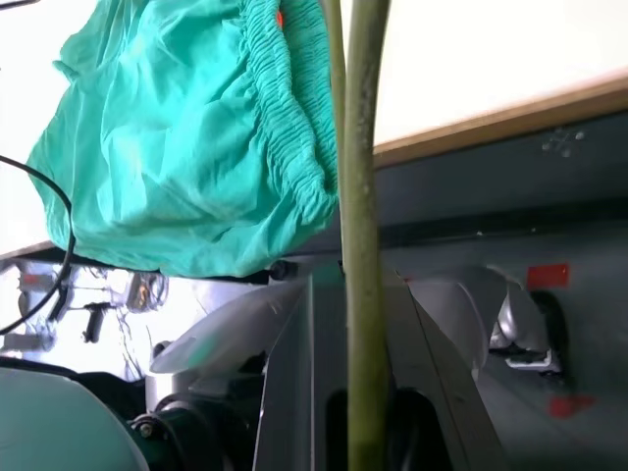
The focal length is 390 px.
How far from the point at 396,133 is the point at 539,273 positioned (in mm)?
672

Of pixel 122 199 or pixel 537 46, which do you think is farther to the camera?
pixel 122 199

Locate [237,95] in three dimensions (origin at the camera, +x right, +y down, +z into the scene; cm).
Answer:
(-3.7, -7.4, 20.0)

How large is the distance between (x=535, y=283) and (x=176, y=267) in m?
0.67

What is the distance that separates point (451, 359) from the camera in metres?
0.07

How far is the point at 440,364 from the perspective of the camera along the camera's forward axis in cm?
6.5

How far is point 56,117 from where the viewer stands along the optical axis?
1.209ft

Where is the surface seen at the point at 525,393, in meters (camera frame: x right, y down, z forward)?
(0.414, 0.297, 0.730)

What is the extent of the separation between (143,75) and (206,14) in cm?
7.2

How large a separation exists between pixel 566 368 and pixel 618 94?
0.70m

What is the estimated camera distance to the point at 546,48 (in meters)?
0.17

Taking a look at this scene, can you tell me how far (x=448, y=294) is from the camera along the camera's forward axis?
34.2 cm

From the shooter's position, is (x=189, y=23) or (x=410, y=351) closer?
(x=410, y=351)

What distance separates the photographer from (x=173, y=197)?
0.746 ft

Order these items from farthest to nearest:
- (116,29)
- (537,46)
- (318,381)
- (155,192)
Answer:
1. (116,29)
2. (155,192)
3. (537,46)
4. (318,381)

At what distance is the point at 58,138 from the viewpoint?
37.1 cm

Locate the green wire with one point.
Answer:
(364, 245)

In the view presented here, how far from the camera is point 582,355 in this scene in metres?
0.68
